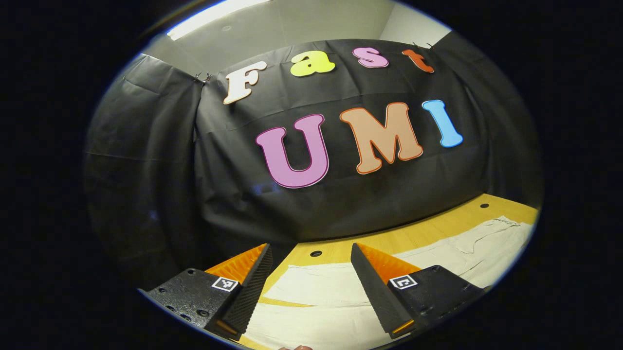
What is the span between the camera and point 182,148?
605 mm

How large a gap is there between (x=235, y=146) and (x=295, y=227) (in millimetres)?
509

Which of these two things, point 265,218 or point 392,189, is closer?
point 392,189

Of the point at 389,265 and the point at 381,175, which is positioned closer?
the point at 389,265

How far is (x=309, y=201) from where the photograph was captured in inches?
25.20

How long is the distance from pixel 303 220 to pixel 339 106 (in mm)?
575

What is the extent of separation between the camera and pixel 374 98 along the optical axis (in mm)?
547

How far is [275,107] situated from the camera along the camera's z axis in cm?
60.2

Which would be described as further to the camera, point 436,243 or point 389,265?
point 436,243

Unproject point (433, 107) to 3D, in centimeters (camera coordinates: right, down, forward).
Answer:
(59.2, -39.3, 49.8)

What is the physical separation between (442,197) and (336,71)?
0.829m

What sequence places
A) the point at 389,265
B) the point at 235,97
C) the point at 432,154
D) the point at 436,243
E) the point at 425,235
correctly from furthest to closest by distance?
the point at 235,97, the point at 432,154, the point at 425,235, the point at 436,243, the point at 389,265

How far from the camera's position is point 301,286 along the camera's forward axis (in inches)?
14.47

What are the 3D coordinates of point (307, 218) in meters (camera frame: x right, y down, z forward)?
(-0.018, 0.200, 0.657)

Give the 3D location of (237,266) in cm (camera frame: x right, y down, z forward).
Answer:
(-5.7, 7.7, 9.2)

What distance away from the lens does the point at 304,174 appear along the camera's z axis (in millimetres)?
623

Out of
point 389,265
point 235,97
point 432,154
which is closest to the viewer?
point 389,265

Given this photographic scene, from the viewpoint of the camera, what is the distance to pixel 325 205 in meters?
0.636

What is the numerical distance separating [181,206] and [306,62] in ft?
3.403

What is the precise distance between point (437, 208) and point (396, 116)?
1.691 ft

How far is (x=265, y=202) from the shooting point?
2.177ft

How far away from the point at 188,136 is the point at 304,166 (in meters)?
0.687

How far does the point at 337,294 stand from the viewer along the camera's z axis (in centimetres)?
29.5
